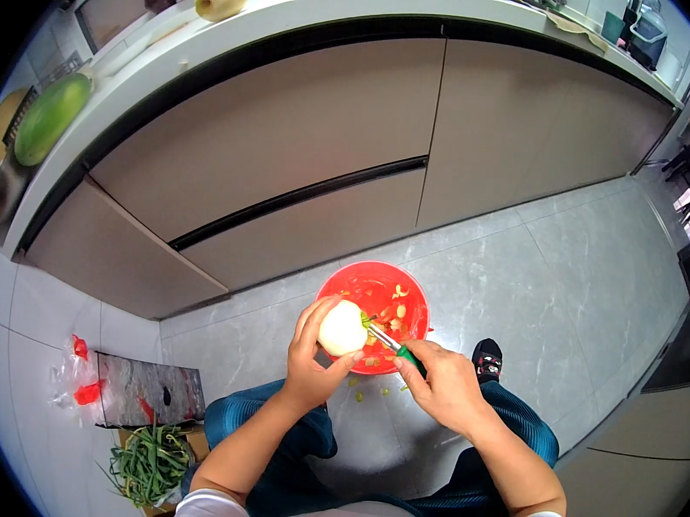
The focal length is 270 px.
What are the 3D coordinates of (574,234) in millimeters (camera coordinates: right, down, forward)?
(1123, -137, 944)

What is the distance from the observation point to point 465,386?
0.849 ft

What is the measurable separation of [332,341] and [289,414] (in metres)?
0.12

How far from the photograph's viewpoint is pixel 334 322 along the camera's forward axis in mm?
321

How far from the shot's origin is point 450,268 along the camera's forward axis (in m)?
0.93

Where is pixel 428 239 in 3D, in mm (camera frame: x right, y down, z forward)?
(323, -75, 991)

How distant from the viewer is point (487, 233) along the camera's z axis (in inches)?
38.64

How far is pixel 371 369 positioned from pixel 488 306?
550mm

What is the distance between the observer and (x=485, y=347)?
76.5cm

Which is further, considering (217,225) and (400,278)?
(400,278)

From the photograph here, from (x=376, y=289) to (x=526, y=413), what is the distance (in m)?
0.47

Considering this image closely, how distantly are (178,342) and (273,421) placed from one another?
0.94 metres

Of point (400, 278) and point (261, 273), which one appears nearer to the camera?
point (400, 278)

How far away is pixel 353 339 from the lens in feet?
1.05

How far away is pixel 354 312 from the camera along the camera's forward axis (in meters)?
0.33

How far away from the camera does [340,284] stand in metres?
0.66

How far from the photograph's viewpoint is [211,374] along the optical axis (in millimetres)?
872

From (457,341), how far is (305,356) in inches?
27.45

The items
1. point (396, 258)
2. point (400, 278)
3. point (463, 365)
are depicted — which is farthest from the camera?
point (396, 258)

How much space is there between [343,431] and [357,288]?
0.50m

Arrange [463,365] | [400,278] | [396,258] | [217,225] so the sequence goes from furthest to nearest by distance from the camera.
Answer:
[396,258]
[400,278]
[217,225]
[463,365]

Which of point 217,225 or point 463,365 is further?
point 217,225

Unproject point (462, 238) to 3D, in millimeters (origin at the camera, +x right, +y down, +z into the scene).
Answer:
(466, -81, 980)
